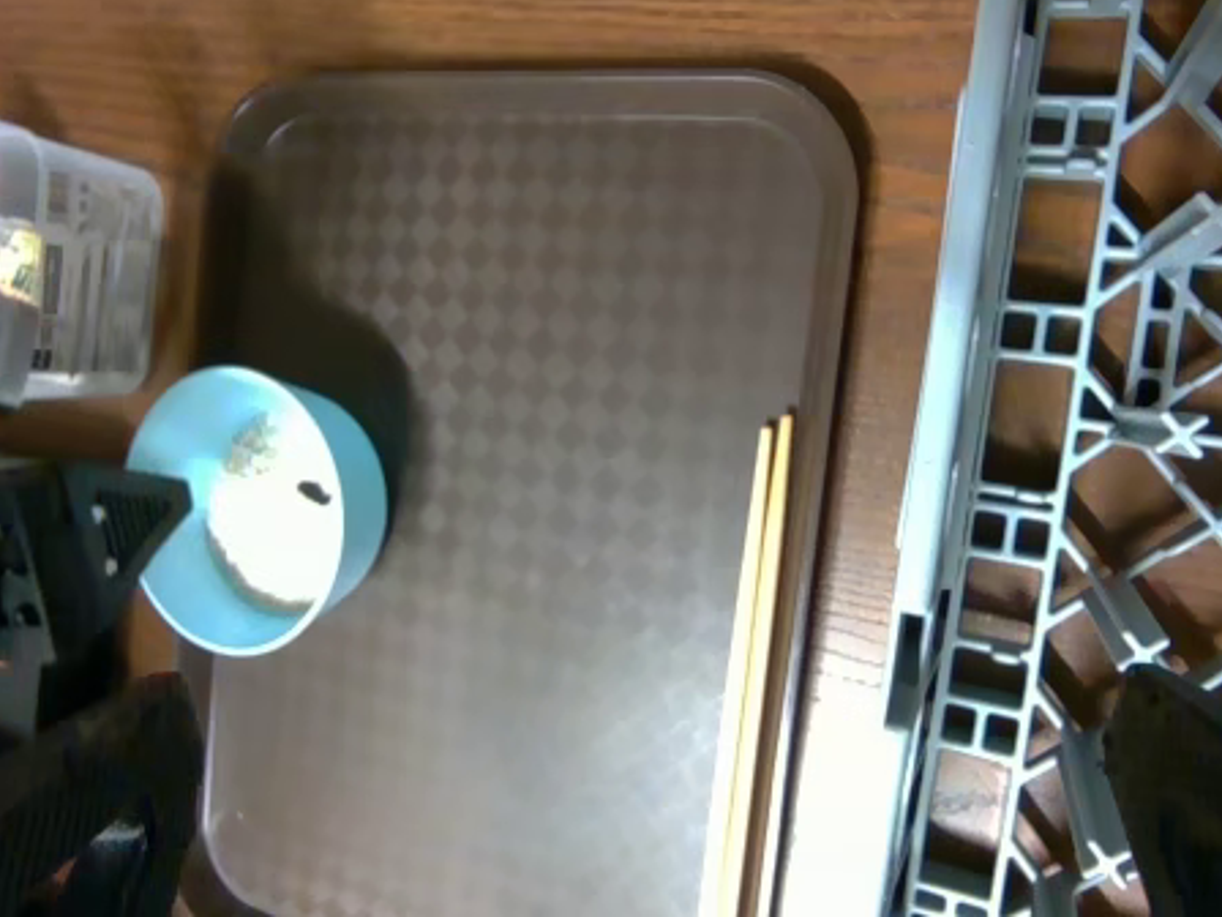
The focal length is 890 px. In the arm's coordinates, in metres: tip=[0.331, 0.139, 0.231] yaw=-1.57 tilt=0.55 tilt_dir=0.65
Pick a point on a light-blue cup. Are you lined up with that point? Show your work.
Light-blue cup: at (211, 408)
Spot straight below the gripper: (891, 521)
Gap right in the picture ≈ -0.288 m
Gap up in the picture ≈ 0.039 m
Picture right, in the arm's axes = (cos(yaw), sin(yaw)) = (cos(-1.57), sin(-1.57)) = (0.001, -1.000)
Picture up, in the arm's axes = (-sin(yaw), cos(yaw)) = (1.000, 0.001)
Move = gap right × picture right + gap up × picture up = -0.288 × (0.001, -1.000) + 0.039 × (1.000, 0.001) = (0.039, 0.288) m
New position = tip + move = (0.331, 0.139) + (0.039, 0.288) = (0.370, 0.427) m
Length of the move = √(0.039² + 0.288²) = 0.291 m
Lined up (within 0.02 m)? 0.291 ≥ 0.02, so no
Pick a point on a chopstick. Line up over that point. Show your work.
Chopstick: at (732, 847)
Spot straight below the gripper: (891, 521)
Gap right in the picture ≈ -0.059 m
Gap up in the picture ≈ -0.129 m
Picture right, in the arm's axes = (cos(yaw), sin(yaw)) = (cos(-1.57), sin(-1.57)) = (0.001, -1.000)
Picture up, in the arm's axes = (-sin(yaw), cos(yaw)) = (1.000, 0.001)
Move = gap right × picture right + gap up × picture up = -0.059 × (0.001, -1.000) + (-0.129) × (1.000, 0.001) = (-0.129, 0.059) m
New position = tip + move = (0.331, 0.139) + (-0.129, 0.059) = (0.202, 0.198) m
Length of the move = √((-0.129)² + 0.059²) = 0.142 m
Lined up to begin with (within 0.02 m)? 0.142 ≥ 0.02, so no
